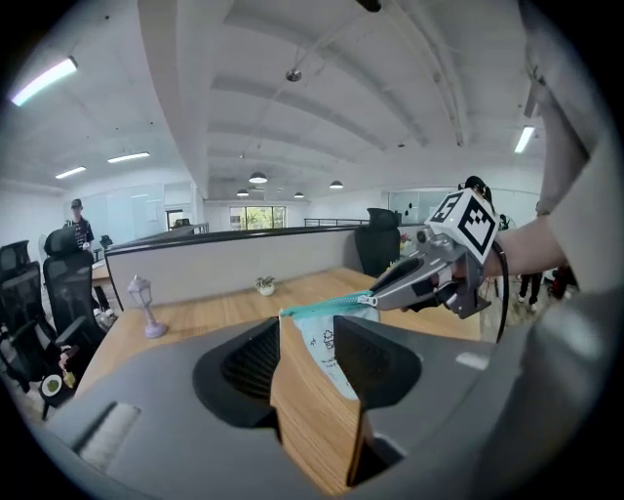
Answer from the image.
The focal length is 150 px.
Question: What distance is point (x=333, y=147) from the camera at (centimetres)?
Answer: 478.2 centimetres

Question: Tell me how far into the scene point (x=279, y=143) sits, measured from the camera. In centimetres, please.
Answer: 416.6 centimetres

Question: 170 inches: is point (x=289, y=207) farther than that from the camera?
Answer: yes

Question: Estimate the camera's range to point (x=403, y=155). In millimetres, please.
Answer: 4261 millimetres

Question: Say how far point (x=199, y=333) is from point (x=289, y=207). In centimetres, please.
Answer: 687.9 centimetres

